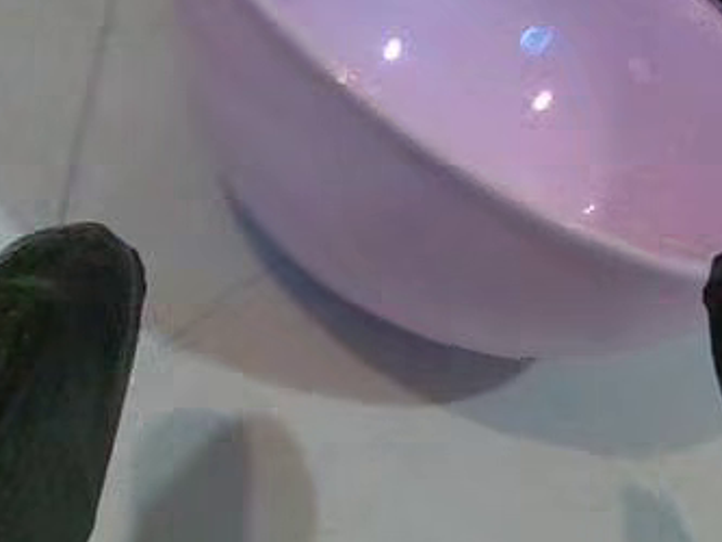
Tell me the distance from the camera to pixel (655,161). (in inches) Roughly is fine. Spell it out.
Eight inches
Give an estimate of the distance between pixel (302,170) and the bowl seen at (493,96). (in inches) Roughly is fine. Spell it out.
Four inches
please estimate depth for pixel (33,538)
(in inches) Roughly is fine. Spell it out.
Three inches
Of the bowl seen at (493,96) and pixel (213,434), which one is farther from the camera?
The bowl seen at (493,96)
Distance, pixel (213,434) to pixel (33,538)? (in inches) Roughly is fine. Spell it out.
Three inches
What's the depth of pixel (486,272) in this frame? (in inches) Roughly is fine. Spell it out.
Five inches
